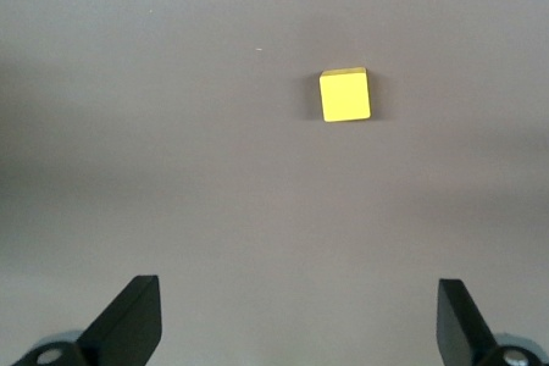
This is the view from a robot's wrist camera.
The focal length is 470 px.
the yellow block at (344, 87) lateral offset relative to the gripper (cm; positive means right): 2.4
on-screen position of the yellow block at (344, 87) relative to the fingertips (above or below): above
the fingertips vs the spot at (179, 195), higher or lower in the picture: lower
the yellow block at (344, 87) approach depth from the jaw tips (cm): 34.6
